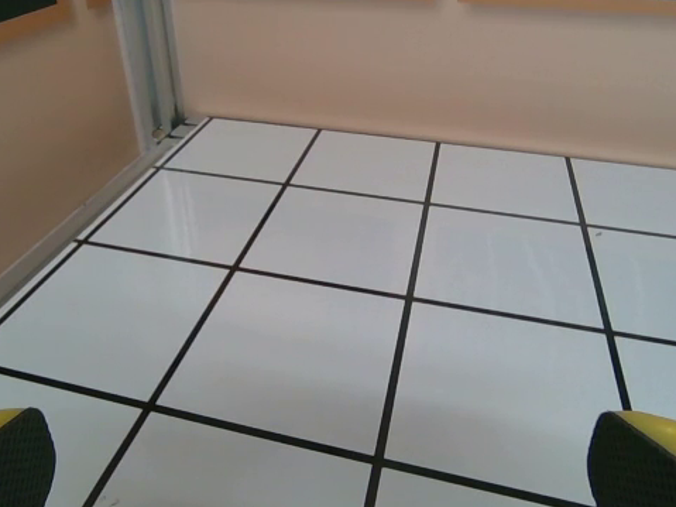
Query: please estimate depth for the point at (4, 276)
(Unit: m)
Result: 0.305 meters.
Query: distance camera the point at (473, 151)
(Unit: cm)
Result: 44.8 centimeters.
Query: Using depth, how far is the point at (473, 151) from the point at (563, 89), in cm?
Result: 8.8 centimeters.
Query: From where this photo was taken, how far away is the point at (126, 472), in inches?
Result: 8.5 inches.
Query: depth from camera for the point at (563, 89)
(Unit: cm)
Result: 44.8 centimeters.
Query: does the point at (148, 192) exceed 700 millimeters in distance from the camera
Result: No.
